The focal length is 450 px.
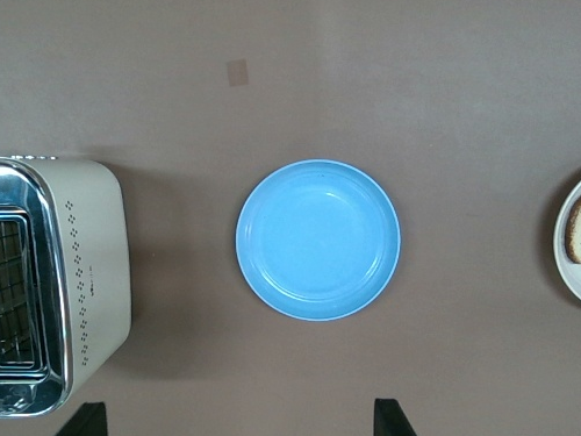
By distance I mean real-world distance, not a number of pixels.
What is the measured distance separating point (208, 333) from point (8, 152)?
34.6 centimetres

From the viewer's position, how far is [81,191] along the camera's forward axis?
0.45m

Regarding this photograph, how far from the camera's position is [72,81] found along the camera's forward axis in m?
0.55

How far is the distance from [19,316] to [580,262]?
63.4 centimetres

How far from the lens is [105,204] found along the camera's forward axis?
19.68 inches

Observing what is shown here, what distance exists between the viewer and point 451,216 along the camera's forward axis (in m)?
0.57

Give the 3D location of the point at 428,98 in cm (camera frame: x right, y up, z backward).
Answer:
(16.4, 14.3, -55.1)

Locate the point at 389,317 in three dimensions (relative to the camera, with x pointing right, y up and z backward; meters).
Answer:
(0.128, -0.130, -0.582)

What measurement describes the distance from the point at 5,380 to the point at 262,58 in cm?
44.2

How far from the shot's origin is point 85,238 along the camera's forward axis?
44.3cm

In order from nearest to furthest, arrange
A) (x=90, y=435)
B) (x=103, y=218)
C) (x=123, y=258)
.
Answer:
(x=90, y=435) < (x=103, y=218) < (x=123, y=258)

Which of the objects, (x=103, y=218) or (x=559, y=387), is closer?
(x=103, y=218)

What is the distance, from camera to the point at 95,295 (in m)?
0.46

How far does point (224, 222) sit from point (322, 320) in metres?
0.17

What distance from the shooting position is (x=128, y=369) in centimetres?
59.4

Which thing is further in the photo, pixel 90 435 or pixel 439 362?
pixel 439 362

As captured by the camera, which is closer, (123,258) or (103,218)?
(103,218)

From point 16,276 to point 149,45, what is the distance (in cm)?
30.8

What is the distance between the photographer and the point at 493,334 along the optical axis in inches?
22.98

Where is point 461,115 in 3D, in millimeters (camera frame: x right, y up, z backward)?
(205, 122, -553)

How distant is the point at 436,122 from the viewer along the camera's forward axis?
21.83 inches

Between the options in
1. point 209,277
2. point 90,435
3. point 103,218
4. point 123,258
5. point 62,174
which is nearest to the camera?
point 90,435

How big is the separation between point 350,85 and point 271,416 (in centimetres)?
44.3
